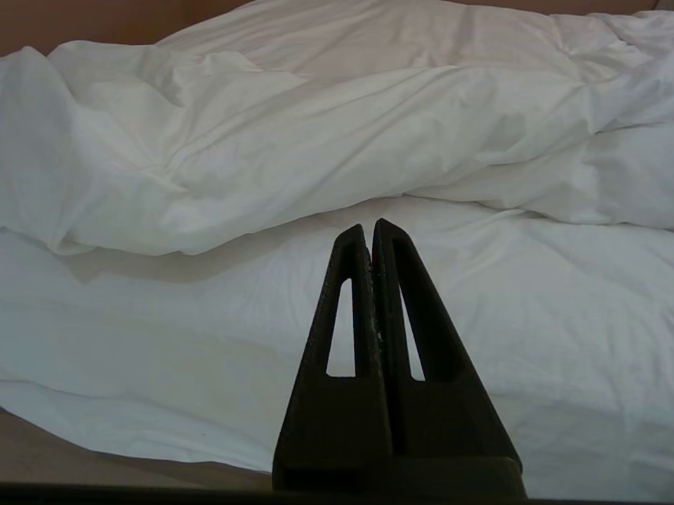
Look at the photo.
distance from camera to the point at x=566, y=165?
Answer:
Around 24.1 in.
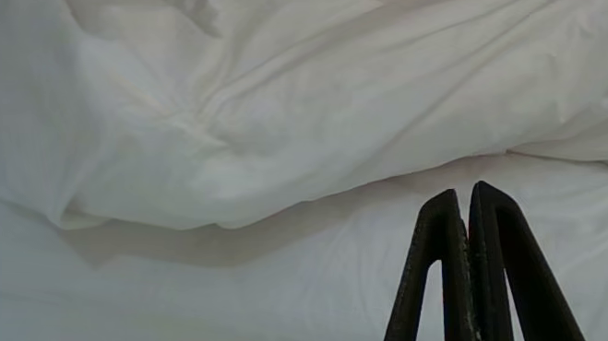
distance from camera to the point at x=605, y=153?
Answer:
Around 22.9 in.
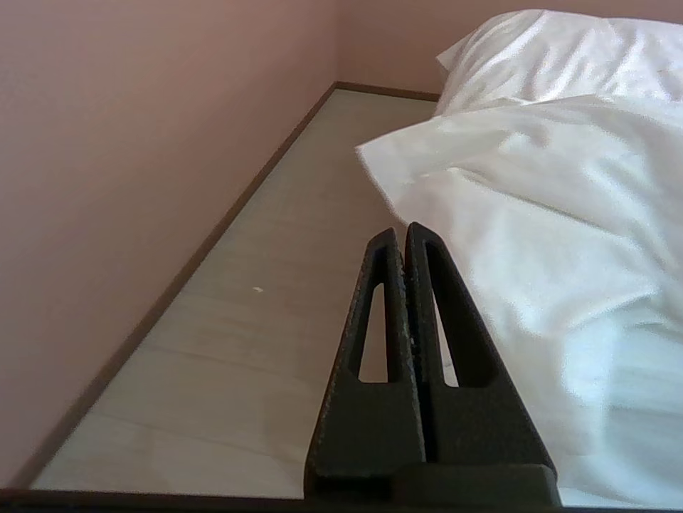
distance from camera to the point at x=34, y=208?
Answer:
Around 32.3 in.
